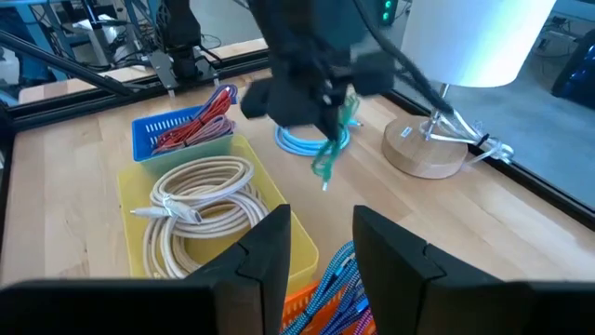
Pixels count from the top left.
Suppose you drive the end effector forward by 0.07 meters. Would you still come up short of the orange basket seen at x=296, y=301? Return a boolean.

True

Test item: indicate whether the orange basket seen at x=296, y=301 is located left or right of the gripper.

left

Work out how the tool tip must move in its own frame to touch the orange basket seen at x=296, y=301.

Left by 0.013 meters, down by 0.176 meters, forward by 0.142 meters

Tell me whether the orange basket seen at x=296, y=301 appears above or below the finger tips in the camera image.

Below

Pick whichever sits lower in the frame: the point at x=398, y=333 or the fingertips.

The point at x=398, y=333

